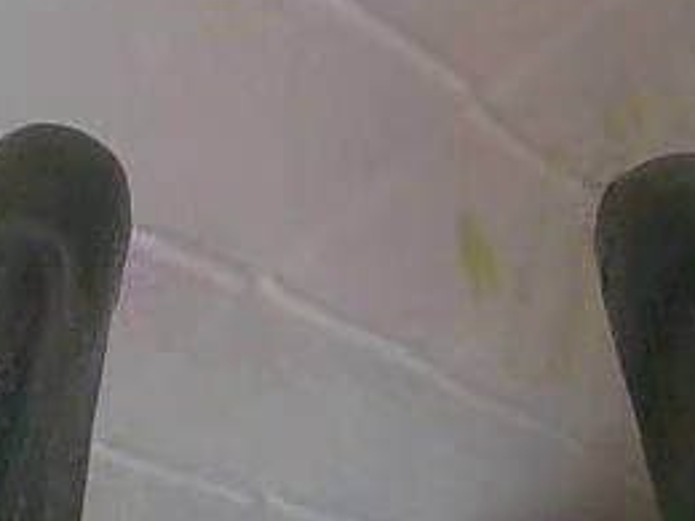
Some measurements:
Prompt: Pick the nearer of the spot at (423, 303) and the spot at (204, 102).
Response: Looks like the spot at (204, 102).

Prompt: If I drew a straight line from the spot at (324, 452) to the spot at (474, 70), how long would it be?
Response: Looks like 8.8 in.

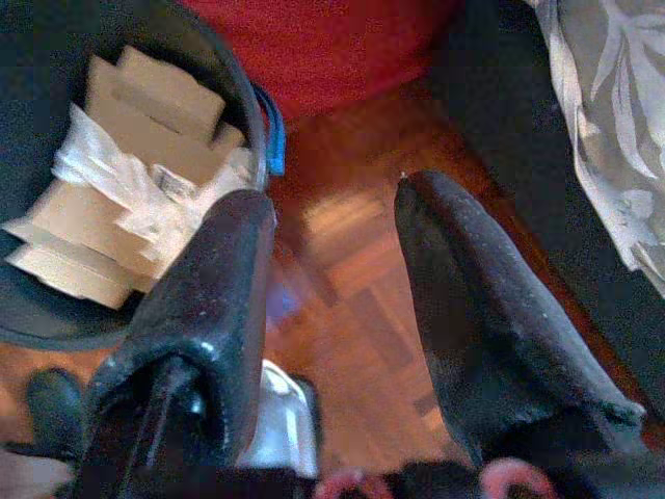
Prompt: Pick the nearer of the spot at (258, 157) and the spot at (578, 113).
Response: Looks like the spot at (258, 157).

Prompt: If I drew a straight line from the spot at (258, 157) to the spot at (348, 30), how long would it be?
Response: Looks like 9.0 in.

